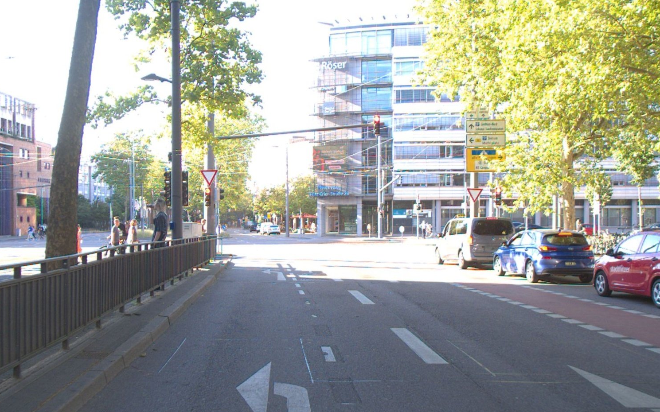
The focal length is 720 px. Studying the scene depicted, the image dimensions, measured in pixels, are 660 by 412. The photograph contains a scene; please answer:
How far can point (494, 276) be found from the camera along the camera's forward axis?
22.1m

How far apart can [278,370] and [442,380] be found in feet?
5.72

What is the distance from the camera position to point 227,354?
844 cm

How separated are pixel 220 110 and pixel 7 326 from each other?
1868 centimetres

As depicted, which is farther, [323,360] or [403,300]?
[403,300]

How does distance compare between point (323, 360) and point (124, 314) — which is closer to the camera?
point (323, 360)

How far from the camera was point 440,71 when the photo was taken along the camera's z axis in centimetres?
3768

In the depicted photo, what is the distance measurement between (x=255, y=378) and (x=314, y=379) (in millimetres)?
593

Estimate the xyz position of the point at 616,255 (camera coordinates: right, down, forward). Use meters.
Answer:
(6.37, 1.06, 16.12)

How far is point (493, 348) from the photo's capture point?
918 centimetres

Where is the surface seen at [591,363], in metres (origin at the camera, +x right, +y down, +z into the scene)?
(2.98, 1.71, 8.21)

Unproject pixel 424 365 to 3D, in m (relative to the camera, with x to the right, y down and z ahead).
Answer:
(1.06, 1.70, 8.03)

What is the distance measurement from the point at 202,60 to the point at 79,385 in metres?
15.3

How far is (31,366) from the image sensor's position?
670 cm

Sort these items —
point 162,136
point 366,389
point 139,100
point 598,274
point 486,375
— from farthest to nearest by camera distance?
point 162,136 → point 139,100 → point 598,274 → point 486,375 → point 366,389

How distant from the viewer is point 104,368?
6.82 meters

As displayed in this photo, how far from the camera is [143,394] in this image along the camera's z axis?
6.35 meters

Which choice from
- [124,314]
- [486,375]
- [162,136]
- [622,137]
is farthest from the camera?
[622,137]

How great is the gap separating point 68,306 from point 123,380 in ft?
4.24

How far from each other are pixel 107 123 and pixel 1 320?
1725 centimetres

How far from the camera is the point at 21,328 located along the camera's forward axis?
20.4 ft

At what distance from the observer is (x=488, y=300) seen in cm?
1509
